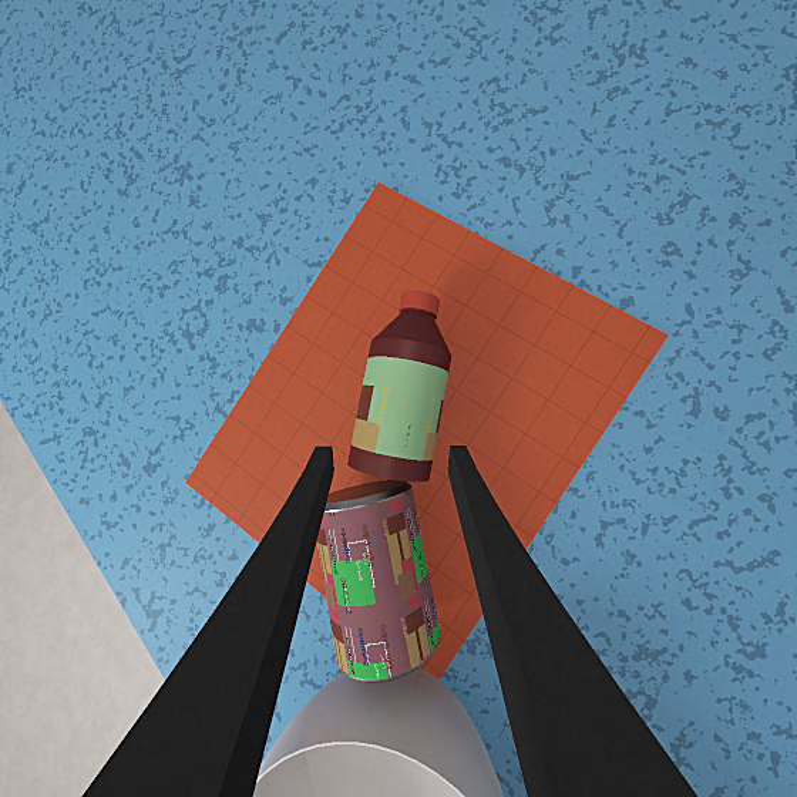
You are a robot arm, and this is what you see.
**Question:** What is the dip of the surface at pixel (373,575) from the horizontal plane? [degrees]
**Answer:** 14

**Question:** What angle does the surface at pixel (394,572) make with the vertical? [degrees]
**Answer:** 55

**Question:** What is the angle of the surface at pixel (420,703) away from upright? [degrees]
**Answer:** 9

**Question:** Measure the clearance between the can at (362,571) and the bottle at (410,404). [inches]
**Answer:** 0.2

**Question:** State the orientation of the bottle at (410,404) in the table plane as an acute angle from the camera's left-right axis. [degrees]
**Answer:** 79

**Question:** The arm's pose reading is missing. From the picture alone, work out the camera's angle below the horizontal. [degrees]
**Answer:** 80

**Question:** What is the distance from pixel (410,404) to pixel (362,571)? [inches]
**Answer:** 4.3

